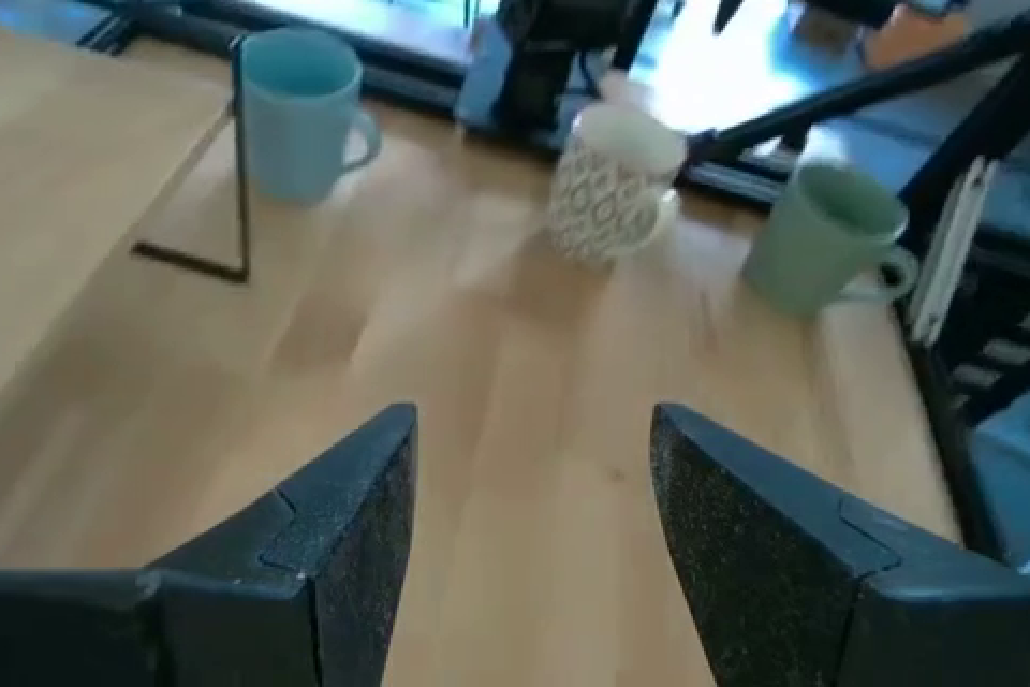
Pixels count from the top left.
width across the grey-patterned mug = 8.1 centimetres
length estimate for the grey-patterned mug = 12.0 centimetres
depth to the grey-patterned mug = 49.3 centimetres
